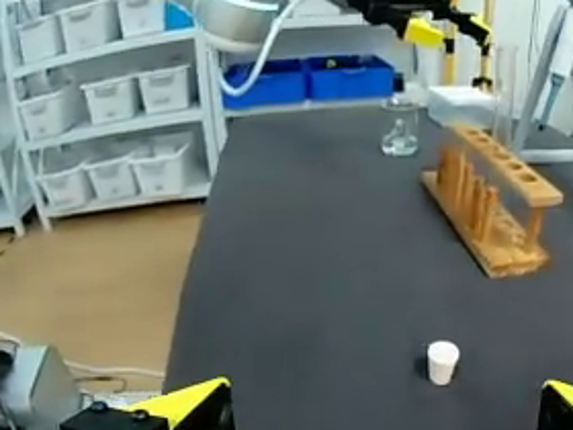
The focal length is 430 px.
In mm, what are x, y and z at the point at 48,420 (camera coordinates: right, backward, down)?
(-629, -873, 482)

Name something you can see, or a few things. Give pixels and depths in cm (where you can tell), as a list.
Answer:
- stopper (443,361): 26.1 cm
- glass beaker (400,130)
- rack (492,207): 38.6 cm

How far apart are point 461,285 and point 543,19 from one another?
2.87 meters

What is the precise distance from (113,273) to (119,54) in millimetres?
1344

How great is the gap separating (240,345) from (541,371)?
23.5 centimetres

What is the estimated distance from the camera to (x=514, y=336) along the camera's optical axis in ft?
0.98

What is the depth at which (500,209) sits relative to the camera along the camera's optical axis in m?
0.46

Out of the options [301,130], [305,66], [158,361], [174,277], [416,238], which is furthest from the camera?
[305,66]

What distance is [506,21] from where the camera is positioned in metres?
2.35

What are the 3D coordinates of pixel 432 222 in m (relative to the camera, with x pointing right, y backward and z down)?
(0.169, -0.481, 0.008)

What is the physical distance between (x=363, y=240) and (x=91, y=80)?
2557 millimetres

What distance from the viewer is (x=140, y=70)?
2428mm

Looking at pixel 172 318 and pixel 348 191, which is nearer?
pixel 348 191

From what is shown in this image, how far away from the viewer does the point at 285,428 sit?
0.26 metres

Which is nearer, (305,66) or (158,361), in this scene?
(158,361)

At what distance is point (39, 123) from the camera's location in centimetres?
210.0

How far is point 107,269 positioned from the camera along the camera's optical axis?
1.93 metres

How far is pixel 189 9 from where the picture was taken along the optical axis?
63.7 cm
